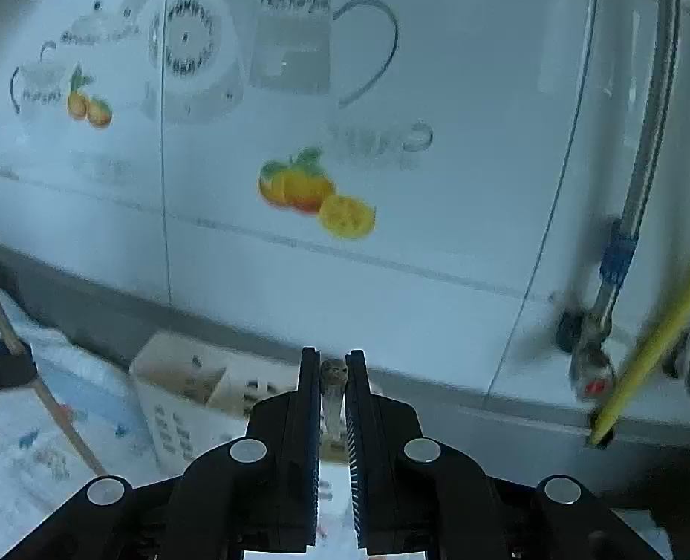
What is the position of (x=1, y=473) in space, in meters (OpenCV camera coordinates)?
(-0.348, 0.208, 0.340)

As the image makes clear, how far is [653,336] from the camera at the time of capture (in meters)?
0.319

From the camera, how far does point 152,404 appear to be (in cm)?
33.6

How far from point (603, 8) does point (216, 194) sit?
1.119 feet

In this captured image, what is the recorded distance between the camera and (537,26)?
25.4cm

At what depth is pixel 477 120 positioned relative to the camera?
297 mm

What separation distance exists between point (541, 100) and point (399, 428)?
0.273 metres

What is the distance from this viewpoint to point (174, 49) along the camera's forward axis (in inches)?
12.74

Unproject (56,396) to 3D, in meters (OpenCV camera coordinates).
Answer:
(-0.337, 0.144, 0.449)

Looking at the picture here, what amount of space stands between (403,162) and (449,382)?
0.206 metres

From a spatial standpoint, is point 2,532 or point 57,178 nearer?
point 2,532

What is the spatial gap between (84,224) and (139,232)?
82 mm

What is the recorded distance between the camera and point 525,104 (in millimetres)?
283

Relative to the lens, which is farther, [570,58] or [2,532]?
[2,532]

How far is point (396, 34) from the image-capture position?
0.927ft

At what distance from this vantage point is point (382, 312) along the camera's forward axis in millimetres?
392

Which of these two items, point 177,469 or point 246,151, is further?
point 177,469

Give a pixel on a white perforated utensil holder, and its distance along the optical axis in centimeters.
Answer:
(179,403), 32.1 centimeters
